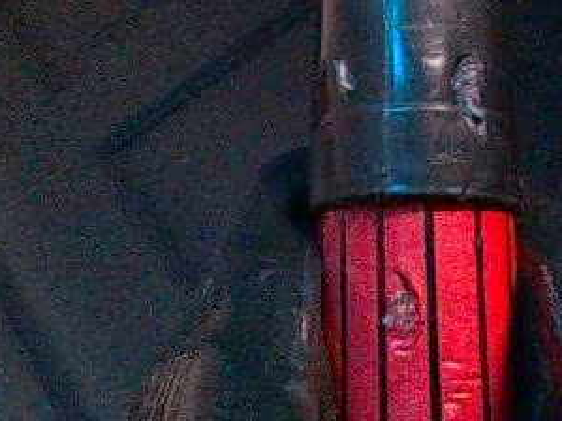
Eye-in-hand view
In camera coordinates, pixel (374, 168) has a depth of 7 cm.
Seen from the camera, pixel (324, 264) lies at a depth of 8 cm.
Pixel (156, 395) sits 6 cm from the camera.
Seen from the camera, pixel (559, 284) lies at a depth of 7 cm.
Pixel (534, 376) sits 7 cm from the camera.
The distance between the lens and pixel (391, 51) is 8 cm.
The distance from the camera to pixel (435, 265) is 7 cm.
